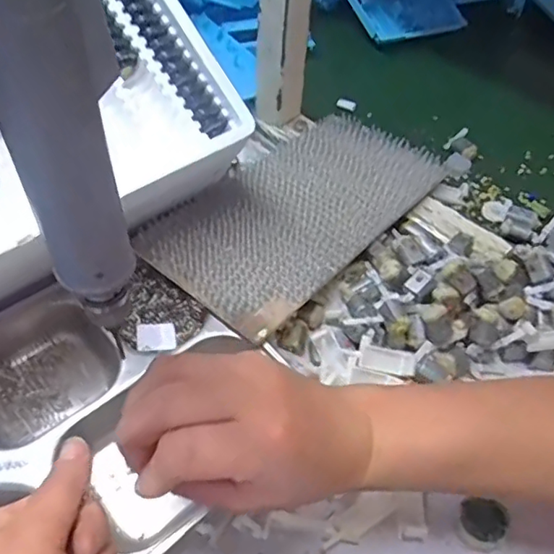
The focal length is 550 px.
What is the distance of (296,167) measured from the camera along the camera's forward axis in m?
0.546

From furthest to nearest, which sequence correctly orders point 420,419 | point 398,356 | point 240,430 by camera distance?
point 398,356 → point 420,419 → point 240,430

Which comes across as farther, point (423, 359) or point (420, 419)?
point (423, 359)

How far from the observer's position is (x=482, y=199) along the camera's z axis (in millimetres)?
570

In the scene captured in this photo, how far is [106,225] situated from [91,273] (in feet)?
0.074

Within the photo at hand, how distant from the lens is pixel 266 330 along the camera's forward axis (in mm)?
410

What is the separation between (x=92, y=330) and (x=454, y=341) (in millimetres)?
282

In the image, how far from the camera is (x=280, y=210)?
50.0 centimetres

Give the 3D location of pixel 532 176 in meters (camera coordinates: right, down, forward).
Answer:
(0.282, -0.111, 0.608)

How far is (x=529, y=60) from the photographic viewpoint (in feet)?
2.688

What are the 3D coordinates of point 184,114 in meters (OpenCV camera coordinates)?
(-0.069, -0.122, 0.413)

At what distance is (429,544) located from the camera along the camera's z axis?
14.27 inches

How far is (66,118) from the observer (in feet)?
0.610

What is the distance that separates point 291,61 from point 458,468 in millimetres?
413

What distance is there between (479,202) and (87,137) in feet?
1.515

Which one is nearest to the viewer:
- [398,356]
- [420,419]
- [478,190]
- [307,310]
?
[420,419]

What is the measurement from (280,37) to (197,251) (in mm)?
229

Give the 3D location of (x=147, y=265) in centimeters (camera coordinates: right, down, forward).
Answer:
(-10.6, -0.9, 44.8)

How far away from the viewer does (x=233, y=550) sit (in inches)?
13.98

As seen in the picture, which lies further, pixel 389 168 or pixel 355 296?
pixel 389 168

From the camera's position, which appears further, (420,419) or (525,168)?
(525,168)

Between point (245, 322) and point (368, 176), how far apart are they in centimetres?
22.0

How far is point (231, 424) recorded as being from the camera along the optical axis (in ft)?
0.779
